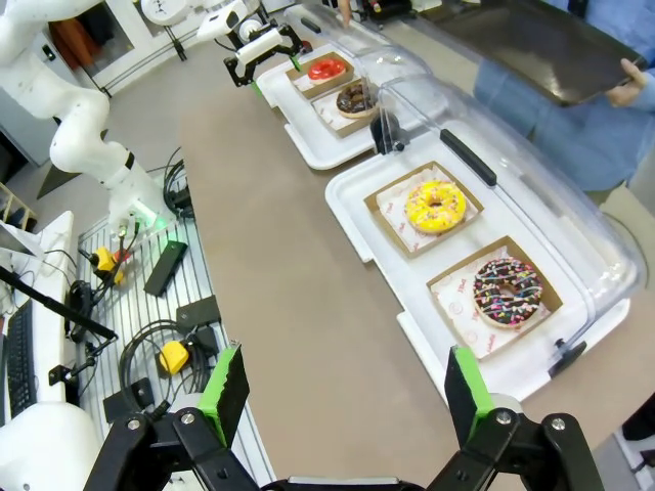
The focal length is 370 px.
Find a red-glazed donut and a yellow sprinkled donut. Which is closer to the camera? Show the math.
Red-glazed donut: at (325, 69), depth: about 82.8 cm
Yellow sprinkled donut: at (435, 207), depth: about 54.0 cm
Compare the depths: 54.0 < 82.8
Closer: yellow sprinkled donut
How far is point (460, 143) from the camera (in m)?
0.371
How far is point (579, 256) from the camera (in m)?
0.285
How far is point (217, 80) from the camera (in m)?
2.843
